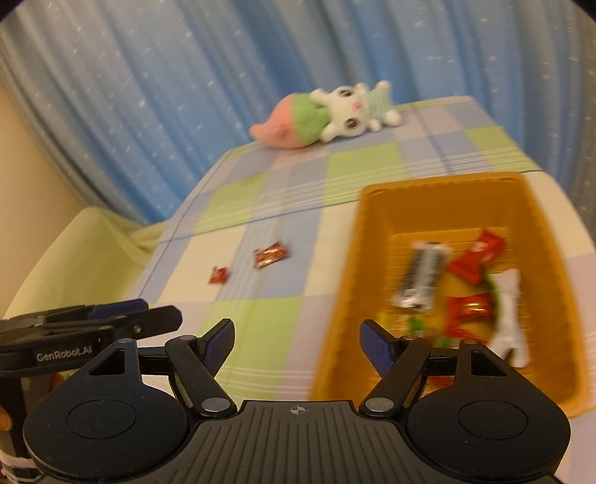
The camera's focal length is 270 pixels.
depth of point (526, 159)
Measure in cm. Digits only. 32.6
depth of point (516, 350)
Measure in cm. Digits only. 17.0
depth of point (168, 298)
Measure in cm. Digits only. 46.0
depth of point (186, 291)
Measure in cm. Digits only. 45.4
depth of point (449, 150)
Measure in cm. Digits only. 42.2
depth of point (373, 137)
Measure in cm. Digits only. 55.3
